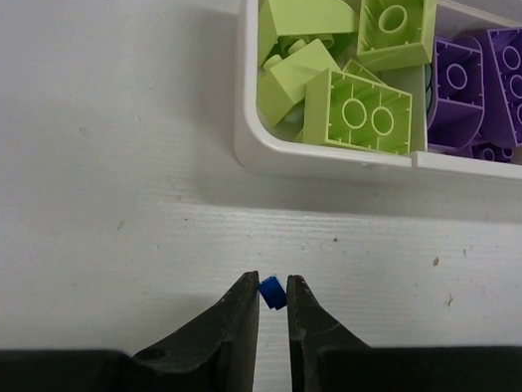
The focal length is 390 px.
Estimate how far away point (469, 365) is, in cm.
3.3
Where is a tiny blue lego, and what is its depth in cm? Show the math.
Location: (270, 292)
Endpoints: (265, 278), (282, 307)
Size in the image = sqrt((282 - 265)^2 + (307 - 278)^2) = 34 px
True size: about 1.3 cm
Depth = focal length * true size / size in the image = 390 * 1.3 / 34 = 14.9 cm
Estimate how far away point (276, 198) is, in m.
0.204
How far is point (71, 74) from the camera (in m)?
0.172
